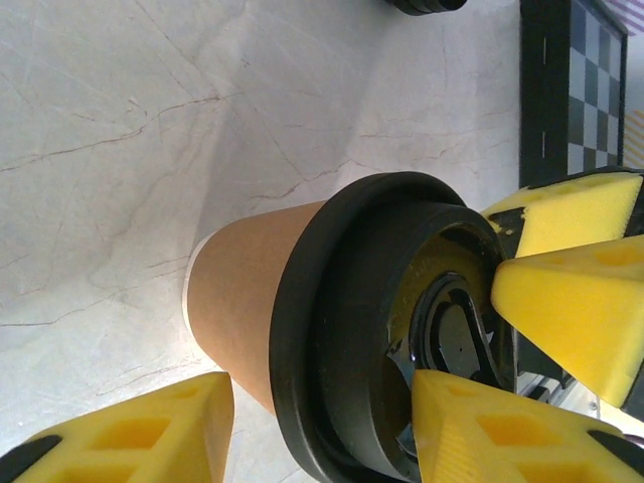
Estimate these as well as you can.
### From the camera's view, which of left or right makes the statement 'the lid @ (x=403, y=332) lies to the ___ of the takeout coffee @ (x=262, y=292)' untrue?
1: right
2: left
2

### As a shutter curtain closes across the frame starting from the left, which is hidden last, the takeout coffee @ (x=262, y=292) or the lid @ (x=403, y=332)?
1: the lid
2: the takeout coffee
1

